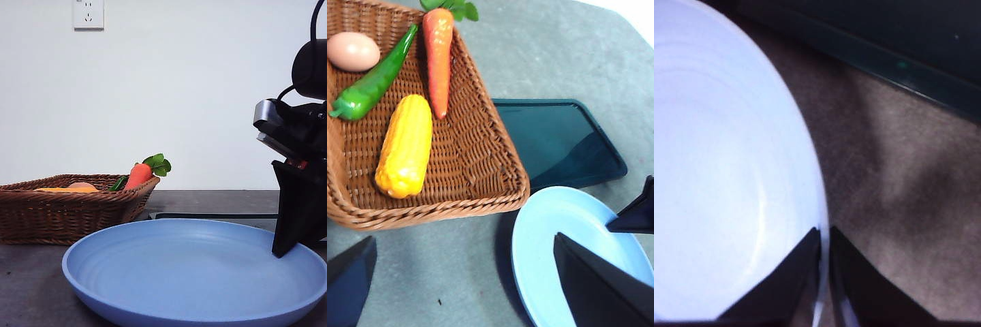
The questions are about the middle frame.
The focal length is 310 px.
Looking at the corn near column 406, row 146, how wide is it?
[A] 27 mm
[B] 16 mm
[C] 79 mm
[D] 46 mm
[D] 46 mm
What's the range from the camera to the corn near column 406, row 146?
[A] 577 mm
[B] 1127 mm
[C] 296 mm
[C] 296 mm
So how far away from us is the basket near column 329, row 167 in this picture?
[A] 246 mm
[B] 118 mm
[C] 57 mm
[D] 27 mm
[A] 246 mm
